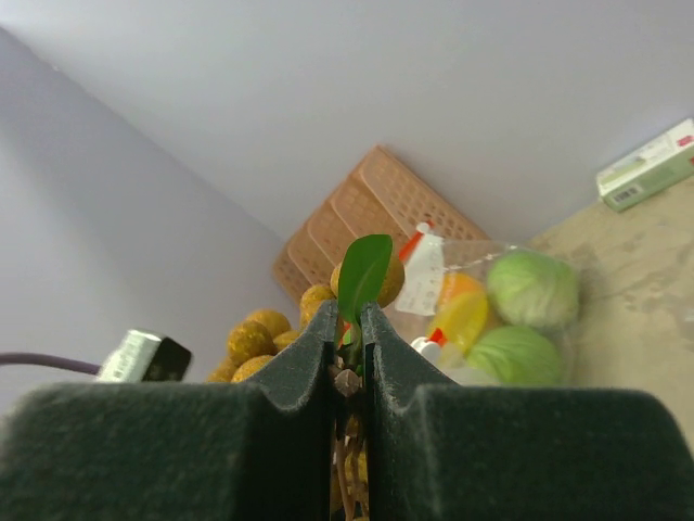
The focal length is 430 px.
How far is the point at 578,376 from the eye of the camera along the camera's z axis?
0.43 metres

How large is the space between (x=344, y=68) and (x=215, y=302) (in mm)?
439

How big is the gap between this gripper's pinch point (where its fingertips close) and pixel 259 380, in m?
0.07

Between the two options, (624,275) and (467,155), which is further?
(467,155)

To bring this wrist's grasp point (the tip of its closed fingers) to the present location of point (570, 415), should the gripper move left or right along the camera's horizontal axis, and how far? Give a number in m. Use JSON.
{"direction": "right", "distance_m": 0.018}

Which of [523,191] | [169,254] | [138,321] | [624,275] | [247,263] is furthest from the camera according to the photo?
[247,263]

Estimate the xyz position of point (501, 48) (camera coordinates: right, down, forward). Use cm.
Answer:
(17.5, -25.9, 50.2)

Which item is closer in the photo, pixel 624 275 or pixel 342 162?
pixel 624 275

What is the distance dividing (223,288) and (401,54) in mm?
485

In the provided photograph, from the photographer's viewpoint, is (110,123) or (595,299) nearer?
(595,299)

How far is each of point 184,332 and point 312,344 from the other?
660mm

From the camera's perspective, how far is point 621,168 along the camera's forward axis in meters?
0.51

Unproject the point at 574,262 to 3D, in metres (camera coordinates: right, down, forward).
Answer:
(0.280, -0.005, 0.540)

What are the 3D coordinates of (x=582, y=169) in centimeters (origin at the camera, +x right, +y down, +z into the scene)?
(30.5, -12.8, 56.3)

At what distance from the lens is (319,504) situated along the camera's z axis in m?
0.07

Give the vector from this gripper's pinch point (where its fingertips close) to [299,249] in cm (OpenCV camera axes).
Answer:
(-9.9, -4.7, 63.9)

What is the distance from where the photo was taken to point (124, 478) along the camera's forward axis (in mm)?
30

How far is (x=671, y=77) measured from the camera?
1.507 feet

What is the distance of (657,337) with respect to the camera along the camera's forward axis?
1.254 feet

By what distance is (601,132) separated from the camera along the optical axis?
52.3cm

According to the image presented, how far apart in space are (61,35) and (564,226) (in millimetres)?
874

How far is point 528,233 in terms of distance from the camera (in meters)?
0.66

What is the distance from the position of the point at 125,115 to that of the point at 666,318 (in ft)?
2.93

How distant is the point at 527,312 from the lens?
45.0cm

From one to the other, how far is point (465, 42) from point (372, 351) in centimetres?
52.3

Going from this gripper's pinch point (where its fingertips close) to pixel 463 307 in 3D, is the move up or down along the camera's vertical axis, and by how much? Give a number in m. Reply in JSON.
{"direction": "down", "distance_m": 0.030}

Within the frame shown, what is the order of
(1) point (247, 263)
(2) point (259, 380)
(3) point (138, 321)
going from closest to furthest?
(2) point (259, 380) → (3) point (138, 321) → (1) point (247, 263)
